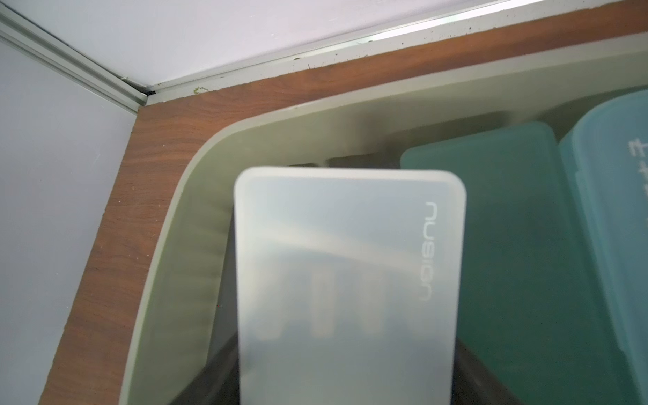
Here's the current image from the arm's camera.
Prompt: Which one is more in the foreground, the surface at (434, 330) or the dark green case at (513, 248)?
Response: the surface at (434, 330)

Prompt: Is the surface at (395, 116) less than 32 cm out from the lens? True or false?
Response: true

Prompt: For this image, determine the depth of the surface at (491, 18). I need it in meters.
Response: 0.200 m

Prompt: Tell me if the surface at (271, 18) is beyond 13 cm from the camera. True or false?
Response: true

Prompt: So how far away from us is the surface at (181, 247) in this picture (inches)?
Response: 7.6 in

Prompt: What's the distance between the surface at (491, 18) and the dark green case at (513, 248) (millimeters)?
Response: 204 mm

